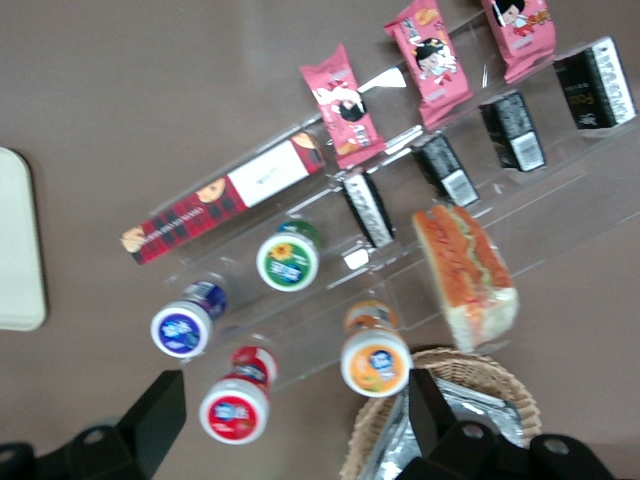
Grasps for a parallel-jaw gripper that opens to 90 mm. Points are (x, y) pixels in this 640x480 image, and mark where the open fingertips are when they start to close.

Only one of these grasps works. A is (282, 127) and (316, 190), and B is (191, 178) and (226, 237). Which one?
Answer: B

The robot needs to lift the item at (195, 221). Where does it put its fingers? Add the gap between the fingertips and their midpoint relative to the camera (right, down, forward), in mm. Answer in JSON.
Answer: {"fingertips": [[212, 173], [240, 222]], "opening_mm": 63, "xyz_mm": [-110, -48, 432]}

